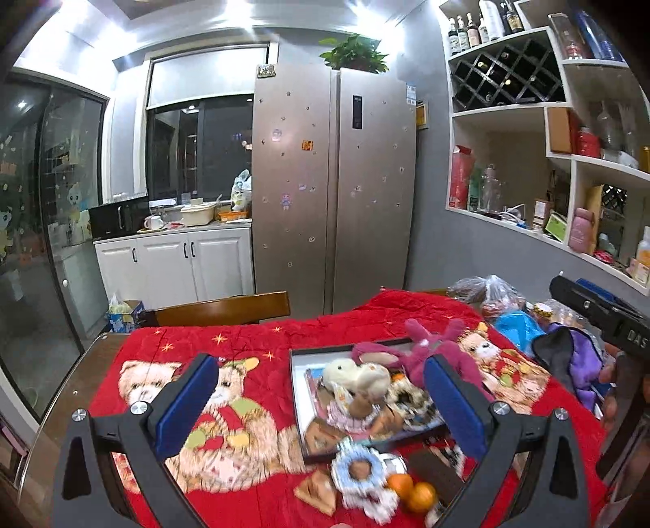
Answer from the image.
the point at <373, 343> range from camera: 435 millimetres
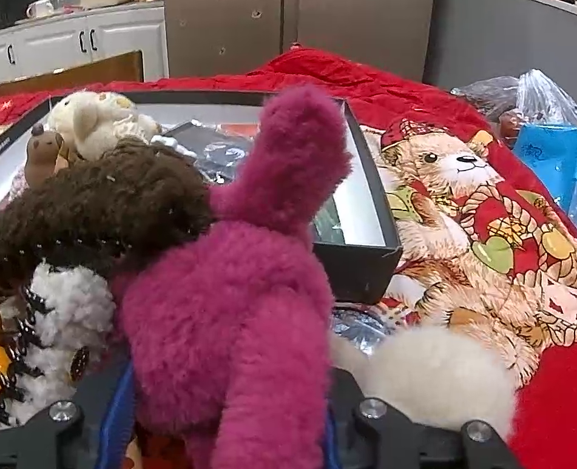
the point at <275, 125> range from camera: 102 millimetres
